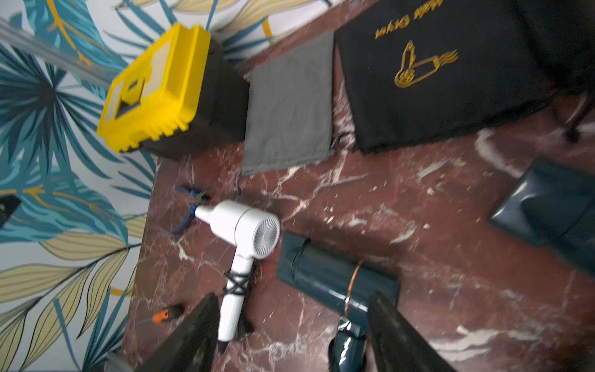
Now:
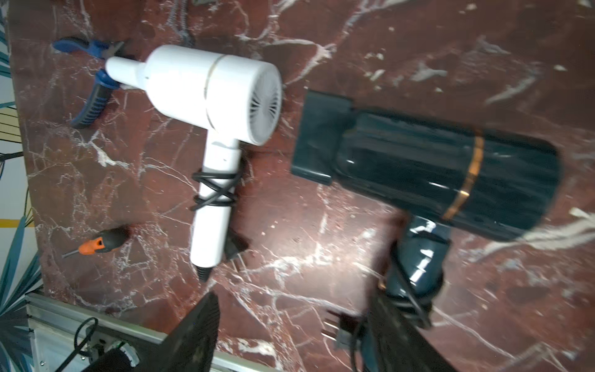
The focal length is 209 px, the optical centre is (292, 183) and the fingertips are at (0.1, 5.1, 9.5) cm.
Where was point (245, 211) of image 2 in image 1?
[254, 301]
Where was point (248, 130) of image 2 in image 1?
[253, 251]
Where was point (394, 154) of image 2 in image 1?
[317, 274]
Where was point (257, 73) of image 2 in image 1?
[261, 221]
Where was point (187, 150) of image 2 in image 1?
[227, 255]
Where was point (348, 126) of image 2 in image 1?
[299, 254]
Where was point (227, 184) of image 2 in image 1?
[242, 281]
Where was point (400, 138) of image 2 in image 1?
[322, 265]
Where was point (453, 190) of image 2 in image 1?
[343, 299]
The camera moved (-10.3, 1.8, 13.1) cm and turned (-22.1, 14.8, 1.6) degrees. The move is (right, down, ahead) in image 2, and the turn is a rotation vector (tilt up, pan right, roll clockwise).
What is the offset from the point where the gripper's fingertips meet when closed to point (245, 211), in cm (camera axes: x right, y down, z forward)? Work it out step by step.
In image 1: (254, 301)
Lens distortion: small
Corrected for the turn = (254, 301) rotated by (22.1, -14.8, -1.6) degrees = (205, 216)
Parallax in x = 205 − 245 = -40 px
Pixels from centre = 205 − 292 = -87 px
Depth = (focal length × move right − pixels from centre × move ahead) / parallax = (209 × (-10.3) − (-87) × 13.1) / (-40) = (-2152.7 − (-1139.7)) / (-40) = -1013 / (-40) = 25.3 cm
Right of the camera ≈ -5.7 cm
Down from the camera ≈ 3.2 cm
From the fingertips = (right, down, depth) − fingertips = (-5.7, 3.2, 25.3) − (0.1, 5.1, 9.5) = (-5.8, -1.9, 15.8) cm
Is that point where the fingertips would close? no
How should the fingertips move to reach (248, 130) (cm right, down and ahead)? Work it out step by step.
In image 1: (253, 251)
Lens distortion: small
Corrected for the turn = (253, 251) rotated by (22.1, -14.8, -1.6) degrees = (197, 172)
Parallax in x = 197 − 248 = -51 px
Pixels from centre = 197 − 292 = -95 px
Depth = (focal length × move right − pixels from centre × move ahead) / parallax = (209 × (-10.3) − (-95) × 13.1) / (-51) = (-2152.7 − (-1244.5)) / (-51) = -908.2 / (-51) = 17.8 cm
Right of the camera ≈ -3.8 cm
Down from the camera ≈ -4.1 cm
From the fingertips = (right, down, depth) − fingertips = (-3.8, -4.1, 17.8) − (0.1, 5.1, 9.5) = (-3.9, -9.2, 8.3) cm
Is that point where the fingertips would close? no
